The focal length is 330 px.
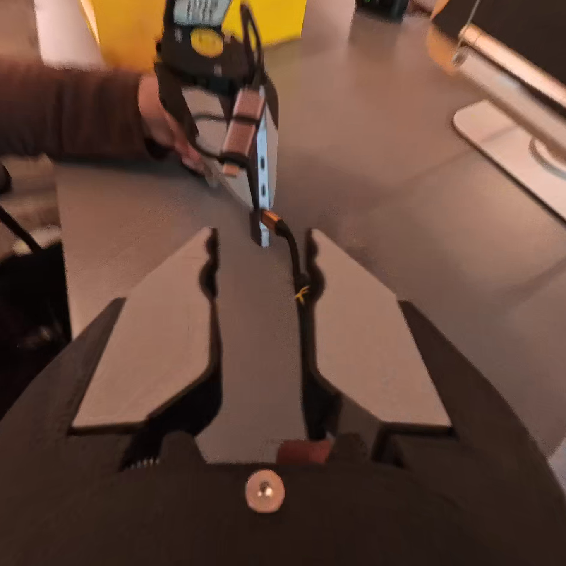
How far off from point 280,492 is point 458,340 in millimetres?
267

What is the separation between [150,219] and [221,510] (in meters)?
0.312

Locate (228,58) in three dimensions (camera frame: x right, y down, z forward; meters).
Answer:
(-0.044, -0.179, 0.250)

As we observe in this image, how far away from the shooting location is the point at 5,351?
330 millimetres

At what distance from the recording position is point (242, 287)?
0.955ft

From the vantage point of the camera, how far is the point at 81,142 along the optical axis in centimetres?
32.0

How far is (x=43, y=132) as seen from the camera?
31.3 cm

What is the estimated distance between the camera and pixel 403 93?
42.5 cm

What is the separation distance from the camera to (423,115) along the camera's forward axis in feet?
1.336

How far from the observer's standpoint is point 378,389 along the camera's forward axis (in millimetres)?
72

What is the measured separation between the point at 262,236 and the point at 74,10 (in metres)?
0.593

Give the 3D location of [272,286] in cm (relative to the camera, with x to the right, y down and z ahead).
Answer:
(-1.1, 0.2, 29.2)

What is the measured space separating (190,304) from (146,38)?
1.469 ft

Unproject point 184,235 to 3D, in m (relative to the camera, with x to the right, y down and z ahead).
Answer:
(-0.096, -0.047, 0.312)

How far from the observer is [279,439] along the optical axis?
241 millimetres

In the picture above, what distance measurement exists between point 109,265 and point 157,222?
60mm

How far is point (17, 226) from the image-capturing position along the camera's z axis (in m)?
0.952

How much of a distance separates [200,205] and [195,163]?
1.63 inches
